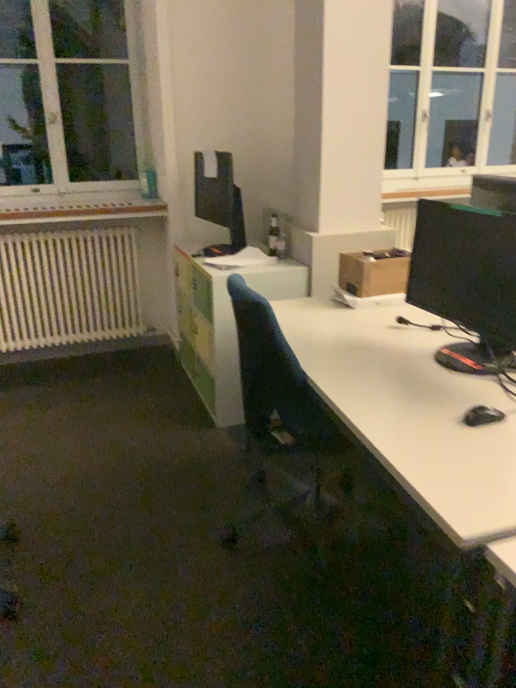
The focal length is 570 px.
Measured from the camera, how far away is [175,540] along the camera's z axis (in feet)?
7.00

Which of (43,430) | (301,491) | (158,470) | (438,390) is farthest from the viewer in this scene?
(43,430)

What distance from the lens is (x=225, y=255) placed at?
3068 mm

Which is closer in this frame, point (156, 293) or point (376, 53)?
point (376, 53)

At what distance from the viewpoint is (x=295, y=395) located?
1.81m

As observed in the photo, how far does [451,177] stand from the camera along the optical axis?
13.9ft

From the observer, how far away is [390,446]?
1.38 meters

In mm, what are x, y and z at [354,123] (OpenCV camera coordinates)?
(463, -1006, 2701)

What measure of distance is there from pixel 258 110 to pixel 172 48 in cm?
59

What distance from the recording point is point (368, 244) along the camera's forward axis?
9.34ft

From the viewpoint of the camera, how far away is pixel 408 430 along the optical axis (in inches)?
56.6

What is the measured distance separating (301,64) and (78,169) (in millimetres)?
2267

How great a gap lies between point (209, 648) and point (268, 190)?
8.59 feet

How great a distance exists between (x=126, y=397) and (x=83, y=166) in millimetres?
2117

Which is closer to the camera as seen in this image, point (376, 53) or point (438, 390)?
point (438, 390)

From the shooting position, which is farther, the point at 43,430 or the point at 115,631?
the point at 43,430

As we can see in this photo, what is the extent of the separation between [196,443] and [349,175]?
4.97 ft

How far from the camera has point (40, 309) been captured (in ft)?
12.1

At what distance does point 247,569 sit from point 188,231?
7.48 ft

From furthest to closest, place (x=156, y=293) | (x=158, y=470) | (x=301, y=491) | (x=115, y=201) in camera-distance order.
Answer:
(x=156, y=293) → (x=115, y=201) → (x=158, y=470) → (x=301, y=491)

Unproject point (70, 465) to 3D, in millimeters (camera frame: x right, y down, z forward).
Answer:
(-860, 591, 2625)

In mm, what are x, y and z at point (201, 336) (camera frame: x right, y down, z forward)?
(-298, -3, 3074)

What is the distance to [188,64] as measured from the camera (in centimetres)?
325
